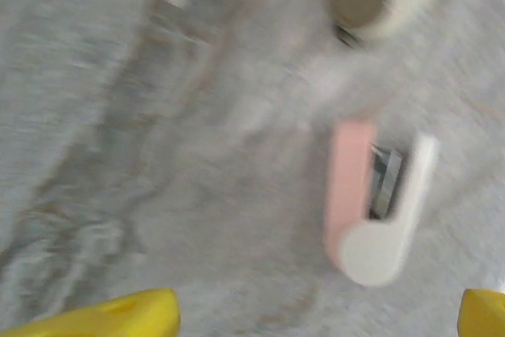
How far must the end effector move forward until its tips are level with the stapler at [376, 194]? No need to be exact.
around 0.08 meters
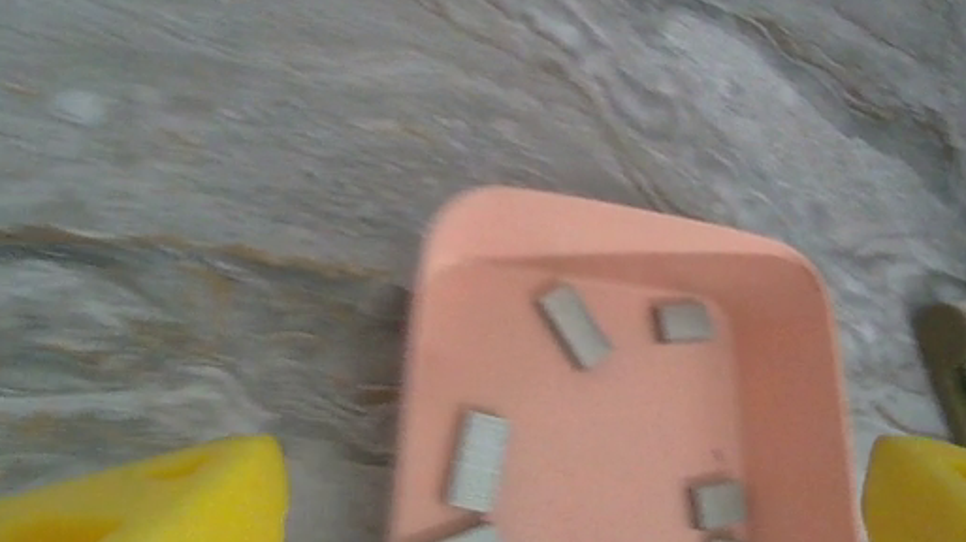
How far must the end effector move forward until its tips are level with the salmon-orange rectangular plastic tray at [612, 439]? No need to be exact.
around 0.11 meters
